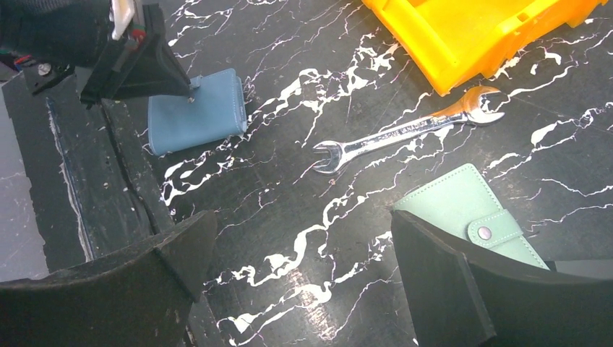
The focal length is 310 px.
### Suppose the wrist-camera picture is spun 180 degrees. Of the wrench seen at (x=465, y=112) or the green pouch seen at (x=454, y=202), which ends up closer to the image's top?
The green pouch.

### If pixels are streamed from the bottom row upward, does the green pouch seen at (x=454, y=202) arrive after the wrench seen at (x=465, y=112)?
No.

